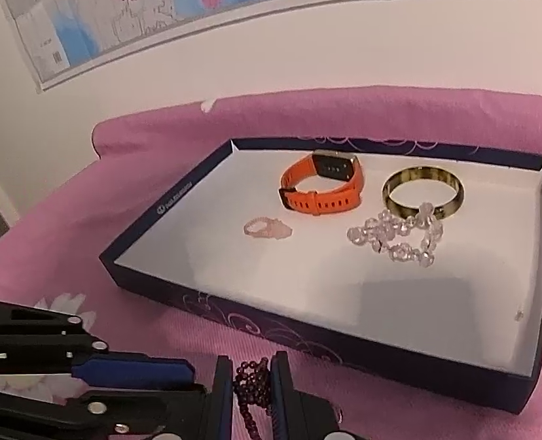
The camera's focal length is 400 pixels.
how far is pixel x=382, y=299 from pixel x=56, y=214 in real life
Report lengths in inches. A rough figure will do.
About 17 inches
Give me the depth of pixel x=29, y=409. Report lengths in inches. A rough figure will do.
About 5 inches
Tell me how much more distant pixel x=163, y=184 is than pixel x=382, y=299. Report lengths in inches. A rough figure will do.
About 9 inches
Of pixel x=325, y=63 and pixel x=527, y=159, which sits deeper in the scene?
Pixel x=325, y=63
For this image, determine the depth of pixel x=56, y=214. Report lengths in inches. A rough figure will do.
About 19 inches
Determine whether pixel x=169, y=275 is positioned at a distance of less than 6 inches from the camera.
No
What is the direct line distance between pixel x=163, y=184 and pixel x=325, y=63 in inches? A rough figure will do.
About 9 inches
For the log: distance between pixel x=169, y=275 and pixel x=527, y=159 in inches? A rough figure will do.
About 11 inches
